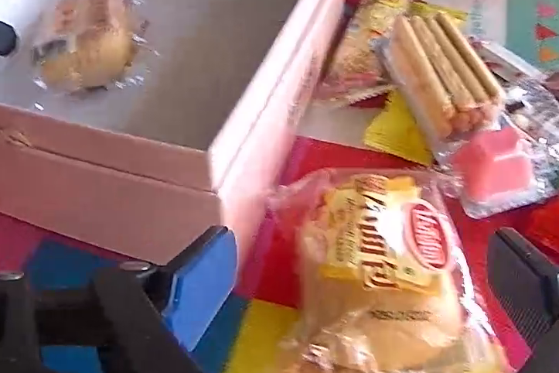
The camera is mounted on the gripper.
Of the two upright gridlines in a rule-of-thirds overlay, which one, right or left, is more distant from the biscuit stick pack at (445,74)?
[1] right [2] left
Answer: [2] left
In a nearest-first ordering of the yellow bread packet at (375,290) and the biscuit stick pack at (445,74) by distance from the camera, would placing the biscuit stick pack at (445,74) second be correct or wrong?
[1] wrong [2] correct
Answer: [2] correct
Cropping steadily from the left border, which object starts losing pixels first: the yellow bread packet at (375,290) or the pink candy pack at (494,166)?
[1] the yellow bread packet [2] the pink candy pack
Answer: [1] the yellow bread packet
